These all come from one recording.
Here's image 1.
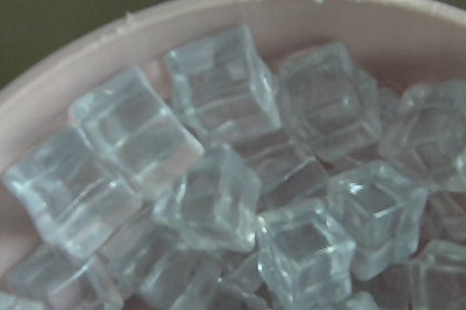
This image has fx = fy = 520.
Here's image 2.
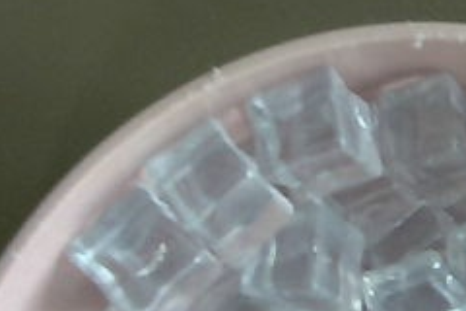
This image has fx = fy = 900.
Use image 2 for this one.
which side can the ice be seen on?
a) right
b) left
a

